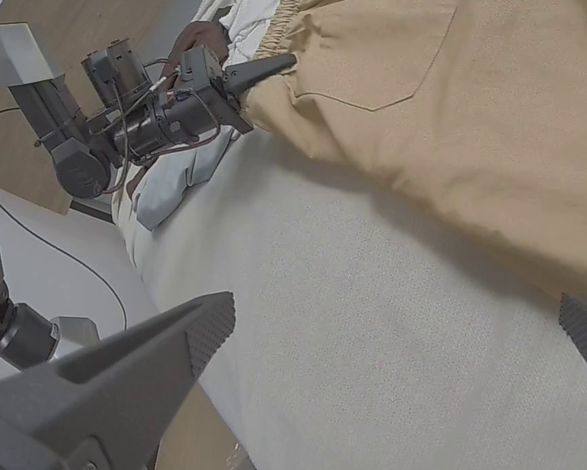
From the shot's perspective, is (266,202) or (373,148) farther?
(266,202)

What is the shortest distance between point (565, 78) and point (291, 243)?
25.5cm

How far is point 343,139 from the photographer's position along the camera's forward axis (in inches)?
9.24

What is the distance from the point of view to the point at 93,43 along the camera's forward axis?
2.713ft

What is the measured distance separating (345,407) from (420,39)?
271 millimetres

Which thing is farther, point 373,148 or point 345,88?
point 345,88

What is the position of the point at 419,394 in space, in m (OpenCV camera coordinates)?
(0.069, 0.100, 0.207)

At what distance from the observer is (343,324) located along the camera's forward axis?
264 millimetres

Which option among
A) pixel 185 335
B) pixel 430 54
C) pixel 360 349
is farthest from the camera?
pixel 360 349

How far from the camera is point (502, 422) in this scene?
16.4 cm

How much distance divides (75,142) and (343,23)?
0.999ft

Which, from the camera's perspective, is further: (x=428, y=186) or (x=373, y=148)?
(x=373, y=148)

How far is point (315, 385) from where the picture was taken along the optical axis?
0.274 m

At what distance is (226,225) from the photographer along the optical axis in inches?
16.89

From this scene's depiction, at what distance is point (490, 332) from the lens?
178 millimetres

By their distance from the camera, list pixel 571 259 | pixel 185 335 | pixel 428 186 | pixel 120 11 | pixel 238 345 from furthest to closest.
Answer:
pixel 120 11
pixel 238 345
pixel 428 186
pixel 571 259
pixel 185 335

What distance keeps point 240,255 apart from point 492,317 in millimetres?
268

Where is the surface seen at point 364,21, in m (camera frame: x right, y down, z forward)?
(0.055, -0.182, 0.263)

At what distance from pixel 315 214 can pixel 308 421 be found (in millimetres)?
166

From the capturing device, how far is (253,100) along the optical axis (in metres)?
0.326

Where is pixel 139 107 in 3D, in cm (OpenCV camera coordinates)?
(-16.6, -12.0, 35.3)

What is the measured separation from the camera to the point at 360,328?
25.1 cm

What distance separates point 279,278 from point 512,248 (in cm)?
22.1
